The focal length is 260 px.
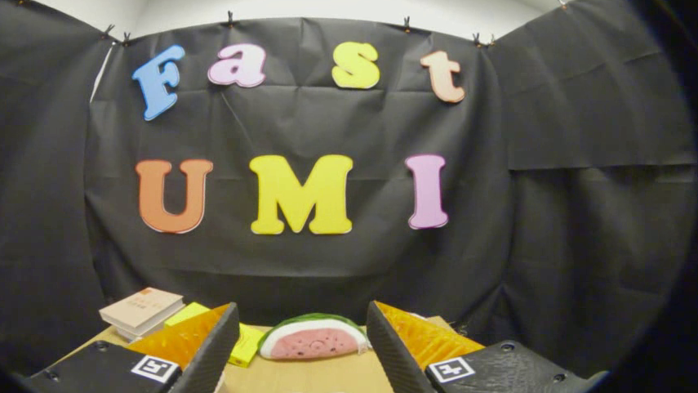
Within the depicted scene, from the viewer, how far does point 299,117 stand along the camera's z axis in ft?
2.82

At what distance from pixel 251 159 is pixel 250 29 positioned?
2.209 feet

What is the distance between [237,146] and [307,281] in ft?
1.91

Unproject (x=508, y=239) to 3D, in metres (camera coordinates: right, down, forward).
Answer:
(0.690, 0.212, 0.962)

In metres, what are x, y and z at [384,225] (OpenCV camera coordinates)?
(0.123, 0.113, 0.903)

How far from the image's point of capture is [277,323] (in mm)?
811

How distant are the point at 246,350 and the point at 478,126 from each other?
1.19 meters

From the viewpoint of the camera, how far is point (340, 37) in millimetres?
881

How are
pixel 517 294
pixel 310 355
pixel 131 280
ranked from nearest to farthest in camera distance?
pixel 310 355, pixel 131 280, pixel 517 294

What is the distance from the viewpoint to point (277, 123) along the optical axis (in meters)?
0.85

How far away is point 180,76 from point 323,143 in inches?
26.82

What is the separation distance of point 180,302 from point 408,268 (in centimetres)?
80.1

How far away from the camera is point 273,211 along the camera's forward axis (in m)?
0.85

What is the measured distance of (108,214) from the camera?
27.24 inches

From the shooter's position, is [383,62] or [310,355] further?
[383,62]

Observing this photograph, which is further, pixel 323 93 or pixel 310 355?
pixel 323 93

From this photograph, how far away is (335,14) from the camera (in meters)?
0.90

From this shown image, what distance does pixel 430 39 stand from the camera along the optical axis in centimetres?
93.6

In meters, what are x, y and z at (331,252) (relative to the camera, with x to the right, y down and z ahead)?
(-0.057, 0.218, 0.871)

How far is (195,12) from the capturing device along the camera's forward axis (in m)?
0.83

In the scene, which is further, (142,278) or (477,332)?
(477,332)

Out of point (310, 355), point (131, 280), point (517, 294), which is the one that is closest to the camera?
point (310, 355)

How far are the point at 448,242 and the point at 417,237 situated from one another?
136 millimetres
